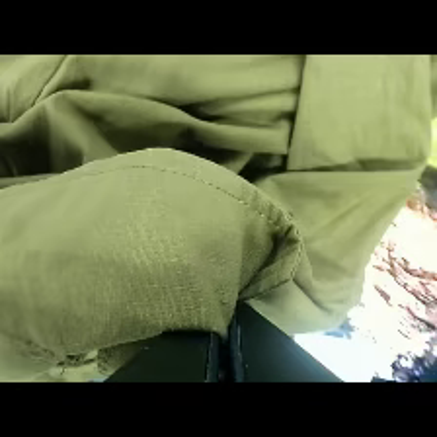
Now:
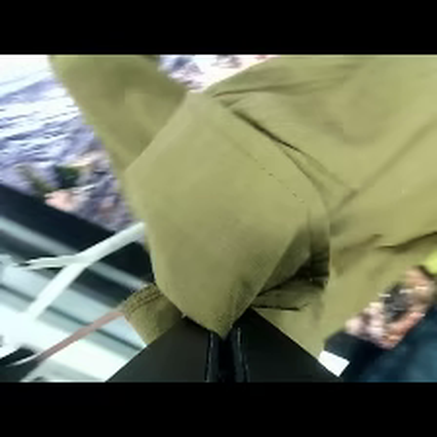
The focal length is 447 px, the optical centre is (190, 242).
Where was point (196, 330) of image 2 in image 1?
on the gripper
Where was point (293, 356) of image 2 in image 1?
on the gripper
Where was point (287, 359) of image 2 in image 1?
on the gripper
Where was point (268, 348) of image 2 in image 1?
on the gripper
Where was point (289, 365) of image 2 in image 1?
on the gripper
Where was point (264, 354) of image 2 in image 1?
on the gripper
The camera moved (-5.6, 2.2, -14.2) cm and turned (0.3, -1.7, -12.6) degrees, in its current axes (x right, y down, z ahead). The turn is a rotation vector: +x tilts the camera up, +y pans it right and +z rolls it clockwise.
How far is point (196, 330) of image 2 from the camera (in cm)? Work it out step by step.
In image 1: it moves with the camera, so can't triangulate
Estimated depth ≈ 13.8 cm
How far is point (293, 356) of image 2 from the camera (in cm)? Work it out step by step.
In image 1: it moves with the camera, so can't triangulate
Estimated depth ≈ 11.9 cm
